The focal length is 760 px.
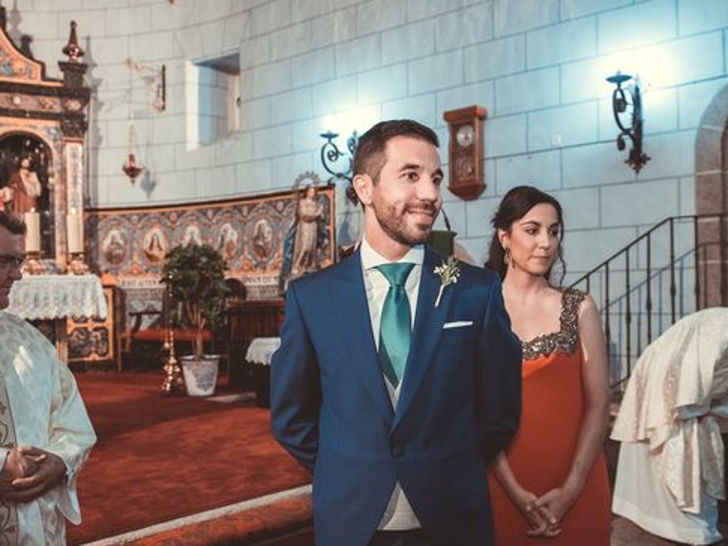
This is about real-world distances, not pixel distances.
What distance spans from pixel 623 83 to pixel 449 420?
6.00 m

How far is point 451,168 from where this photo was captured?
310 inches

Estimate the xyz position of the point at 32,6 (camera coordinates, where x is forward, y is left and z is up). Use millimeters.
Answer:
(11005, 4633, 3723)

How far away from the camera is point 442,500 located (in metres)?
1.29

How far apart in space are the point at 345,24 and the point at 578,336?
7669mm

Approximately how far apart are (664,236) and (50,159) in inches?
302

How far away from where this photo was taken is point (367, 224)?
1459mm

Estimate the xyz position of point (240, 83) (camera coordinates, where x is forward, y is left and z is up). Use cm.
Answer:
(1039, 164, 254)

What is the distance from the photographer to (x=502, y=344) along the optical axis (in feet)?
4.63

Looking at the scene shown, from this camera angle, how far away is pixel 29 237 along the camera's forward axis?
6.61 m

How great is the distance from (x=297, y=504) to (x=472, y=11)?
23.5ft

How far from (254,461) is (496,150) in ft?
13.8

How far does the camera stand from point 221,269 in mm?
7448

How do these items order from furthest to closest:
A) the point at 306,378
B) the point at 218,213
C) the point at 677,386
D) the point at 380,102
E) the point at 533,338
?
the point at 218,213, the point at 380,102, the point at 677,386, the point at 533,338, the point at 306,378

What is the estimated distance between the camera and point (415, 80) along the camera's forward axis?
829cm

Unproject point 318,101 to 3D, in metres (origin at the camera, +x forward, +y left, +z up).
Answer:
(9.32, 0.54, 2.08)

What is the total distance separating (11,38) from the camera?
1028cm

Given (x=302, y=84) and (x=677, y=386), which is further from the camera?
(x=302, y=84)

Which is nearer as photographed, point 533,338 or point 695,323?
point 533,338

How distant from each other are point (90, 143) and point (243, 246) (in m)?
2.96

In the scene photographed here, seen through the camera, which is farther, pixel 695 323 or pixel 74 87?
pixel 74 87

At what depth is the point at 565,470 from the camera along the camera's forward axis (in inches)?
79.5

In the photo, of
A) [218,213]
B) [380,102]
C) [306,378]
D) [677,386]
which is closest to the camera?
[306,378]
